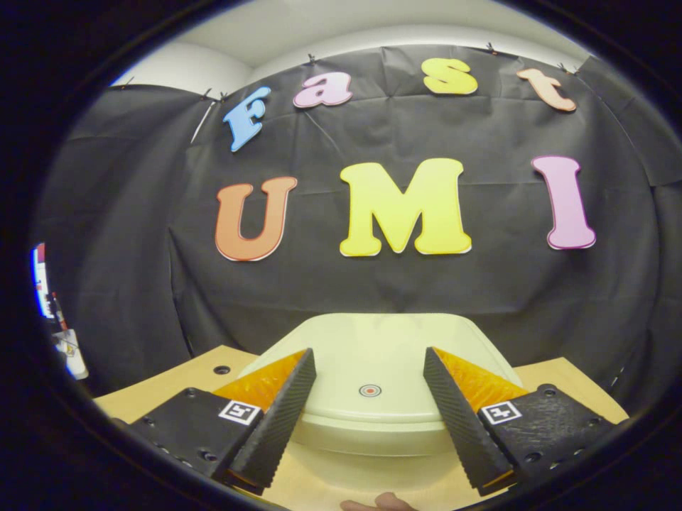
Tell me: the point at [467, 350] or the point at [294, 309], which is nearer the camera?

The point at [467, 350].

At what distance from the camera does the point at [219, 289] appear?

~70.3 cm.

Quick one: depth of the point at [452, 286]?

~51.7 cm.

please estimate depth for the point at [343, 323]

~25.9 cm.

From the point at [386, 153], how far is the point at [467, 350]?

~60.1 cm.

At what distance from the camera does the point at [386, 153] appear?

~58.1 cm.

